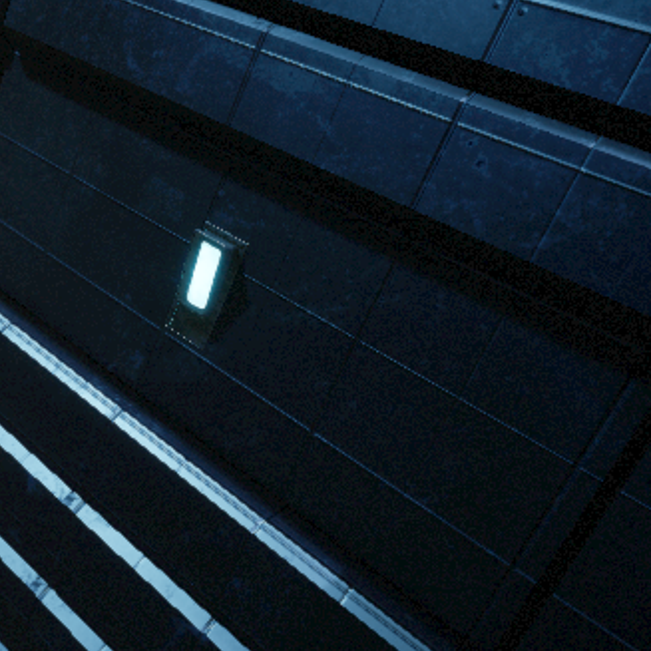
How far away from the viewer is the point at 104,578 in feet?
16.9

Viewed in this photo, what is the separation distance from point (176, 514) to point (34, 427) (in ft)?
5.35

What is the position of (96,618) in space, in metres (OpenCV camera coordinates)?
(-1.94, 2.45, 5.22)

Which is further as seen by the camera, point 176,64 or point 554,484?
point 176,64

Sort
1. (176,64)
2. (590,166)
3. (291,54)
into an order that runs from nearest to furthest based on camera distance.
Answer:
(590,166) → (291,54) → (176,64)

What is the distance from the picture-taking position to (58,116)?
17.7 feet

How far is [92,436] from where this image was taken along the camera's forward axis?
16.9 feet

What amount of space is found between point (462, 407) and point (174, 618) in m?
2.78

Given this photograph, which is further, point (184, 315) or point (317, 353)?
point (184, 315)

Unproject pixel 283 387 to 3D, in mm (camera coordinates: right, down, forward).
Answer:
(-328, 444, 4649)

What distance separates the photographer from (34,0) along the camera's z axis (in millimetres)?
5166

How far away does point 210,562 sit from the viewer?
186 inches

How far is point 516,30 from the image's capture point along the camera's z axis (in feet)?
12.2

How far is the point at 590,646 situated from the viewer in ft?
13.0

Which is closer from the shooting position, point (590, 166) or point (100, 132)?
point (590, 166)

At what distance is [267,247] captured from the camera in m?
4.64

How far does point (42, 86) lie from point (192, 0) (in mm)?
1820

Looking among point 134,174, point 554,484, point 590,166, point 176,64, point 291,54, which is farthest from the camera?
point 134,174

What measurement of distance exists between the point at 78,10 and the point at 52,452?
3.74 meters

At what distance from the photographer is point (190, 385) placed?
4981 millimetres

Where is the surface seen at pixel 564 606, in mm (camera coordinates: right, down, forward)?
(1369, 1641, 3996)

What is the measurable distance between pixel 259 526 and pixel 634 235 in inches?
119

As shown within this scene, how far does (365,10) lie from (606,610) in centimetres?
386
